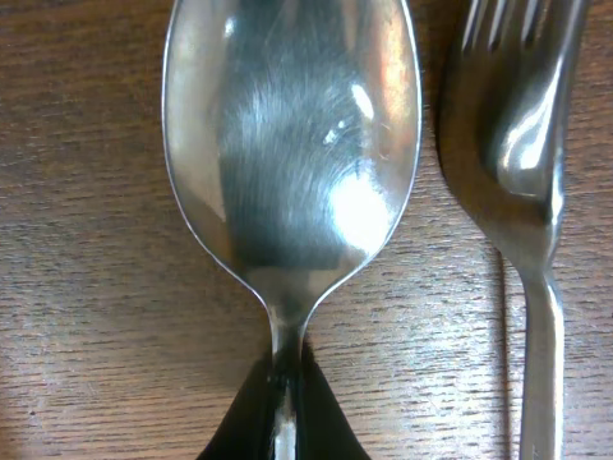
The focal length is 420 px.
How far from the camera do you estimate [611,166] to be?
0.265ft

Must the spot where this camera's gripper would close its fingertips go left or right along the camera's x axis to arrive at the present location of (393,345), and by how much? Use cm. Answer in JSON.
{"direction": "right", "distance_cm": 2.5}

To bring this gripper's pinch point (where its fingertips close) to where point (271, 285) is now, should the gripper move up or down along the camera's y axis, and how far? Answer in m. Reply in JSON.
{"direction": "up", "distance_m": 0.024}

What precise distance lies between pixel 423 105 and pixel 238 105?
0.03 metres

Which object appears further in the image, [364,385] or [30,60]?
[364,385]

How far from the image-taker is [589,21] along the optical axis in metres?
0.07

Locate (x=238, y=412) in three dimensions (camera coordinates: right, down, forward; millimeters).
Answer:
(-11, 30, 68)

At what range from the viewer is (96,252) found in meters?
0.08

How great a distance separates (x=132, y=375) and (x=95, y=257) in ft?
0.10

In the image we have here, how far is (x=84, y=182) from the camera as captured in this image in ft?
0.26

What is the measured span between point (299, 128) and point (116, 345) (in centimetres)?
6.5

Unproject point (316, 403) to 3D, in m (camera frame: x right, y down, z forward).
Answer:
(0.002, 0.030, 0.071)

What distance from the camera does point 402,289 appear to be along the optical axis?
0.293 feet

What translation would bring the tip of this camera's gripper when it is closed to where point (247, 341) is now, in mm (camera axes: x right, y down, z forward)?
(-8, -9, -2)

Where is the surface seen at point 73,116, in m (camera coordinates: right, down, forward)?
(-0.044, -0.021, 0.075)

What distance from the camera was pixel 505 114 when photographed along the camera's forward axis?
0.07 meters

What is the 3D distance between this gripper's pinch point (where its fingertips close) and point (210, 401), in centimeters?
2.0

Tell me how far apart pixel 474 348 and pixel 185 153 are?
0.07m

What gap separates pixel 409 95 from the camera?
0.07 meters

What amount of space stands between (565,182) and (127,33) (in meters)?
0.08

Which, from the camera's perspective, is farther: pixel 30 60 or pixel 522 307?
pixel 522 307

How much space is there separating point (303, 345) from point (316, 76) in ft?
0.19

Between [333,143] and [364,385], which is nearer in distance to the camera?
[333,143]

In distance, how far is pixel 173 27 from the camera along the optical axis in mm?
66

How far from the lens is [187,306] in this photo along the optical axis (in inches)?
3.52
